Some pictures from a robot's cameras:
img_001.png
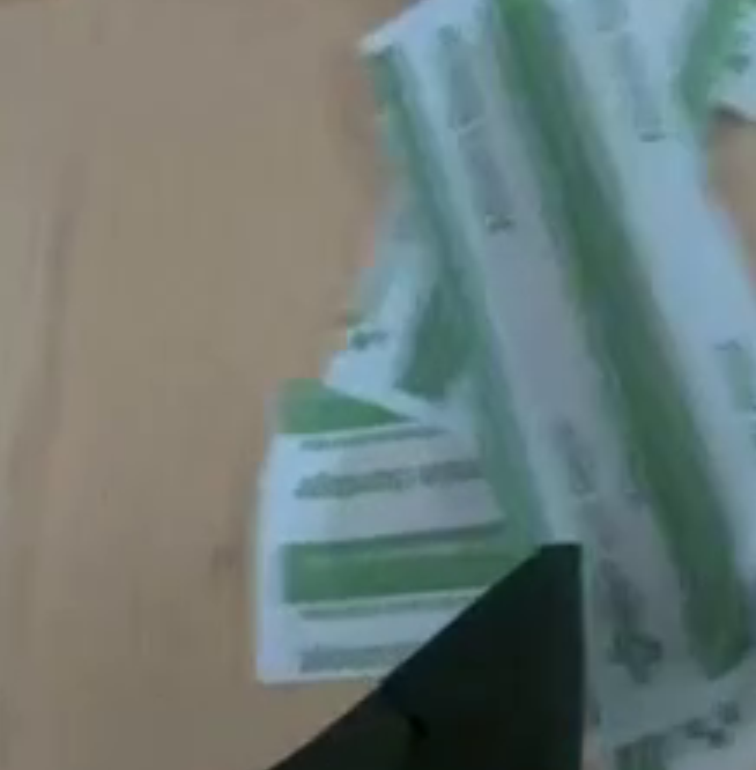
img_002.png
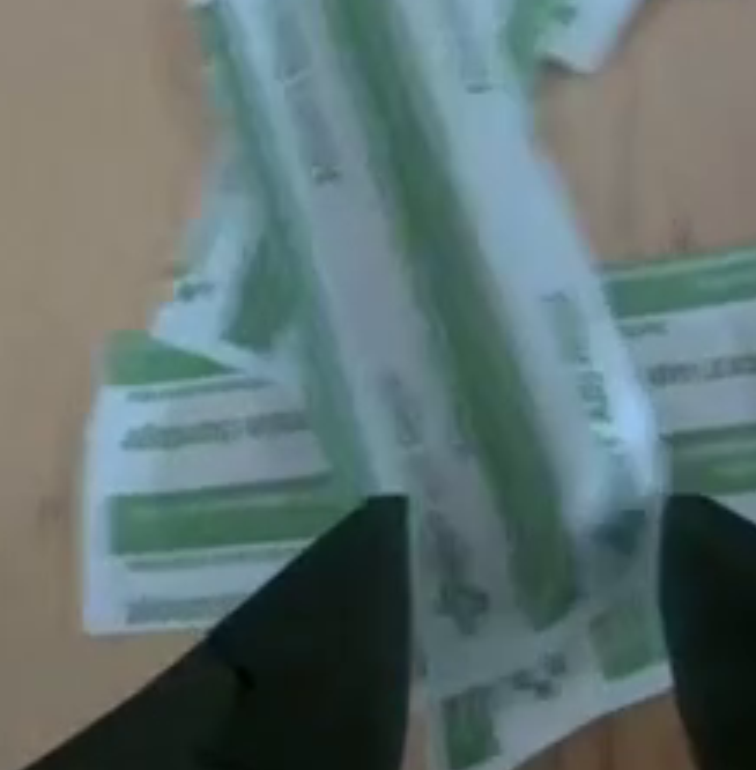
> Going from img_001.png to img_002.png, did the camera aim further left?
no
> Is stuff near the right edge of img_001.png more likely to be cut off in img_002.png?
no
